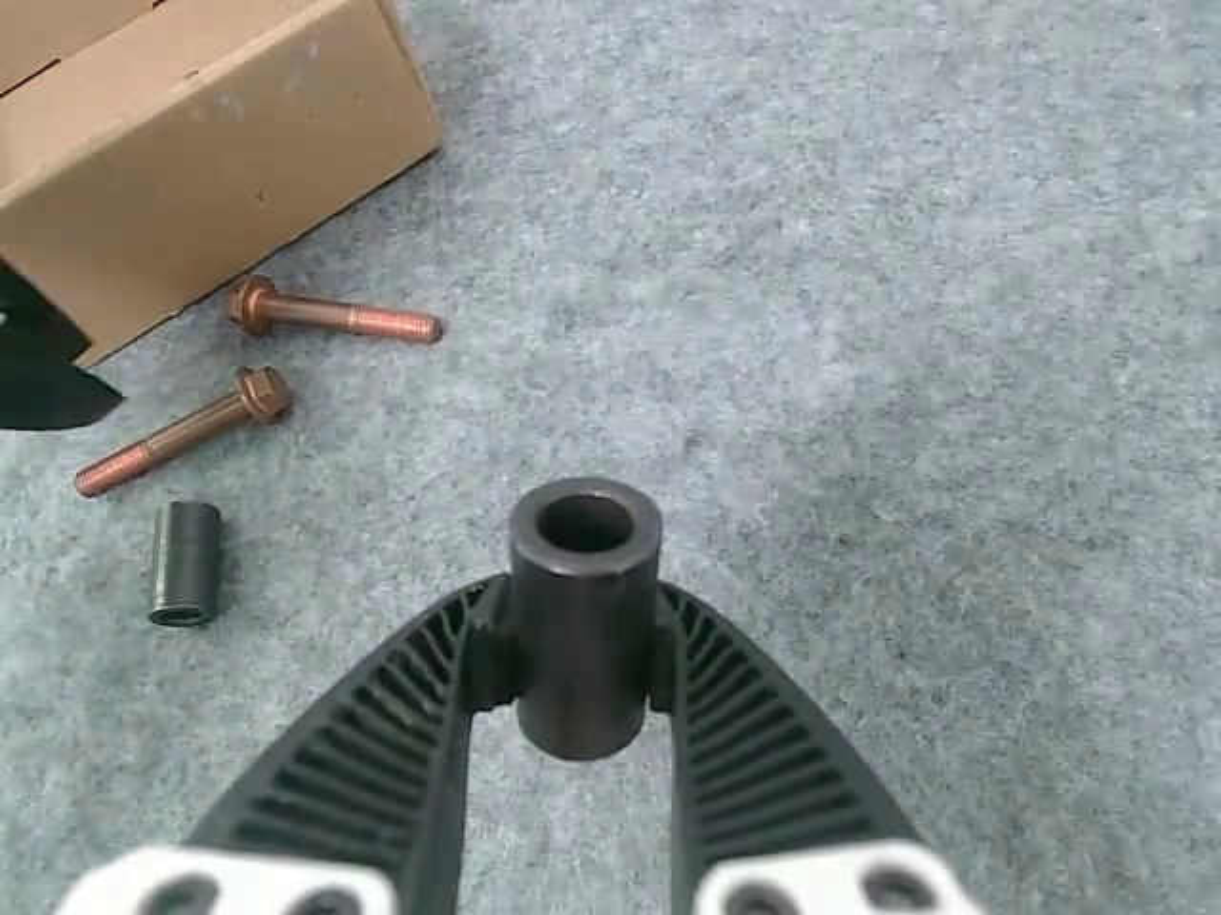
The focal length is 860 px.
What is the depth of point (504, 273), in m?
0.299
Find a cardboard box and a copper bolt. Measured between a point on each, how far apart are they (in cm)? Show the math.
Cardboard box: at (176, 151), depth ≈ 27.3 cm
Copper bolt: at (260, 399), depth ≈ 27.4 cm
Gap in the image plane ≈ 8.2 cm
Depth gap = 27.4 - 27.3 = 0.1 cm
Straight-line distance = √(gap in the image plane² + depth gap²) = √(8.2² + 0.1²) = 8.2 cm
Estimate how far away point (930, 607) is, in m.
0.224
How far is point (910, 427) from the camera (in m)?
0.247
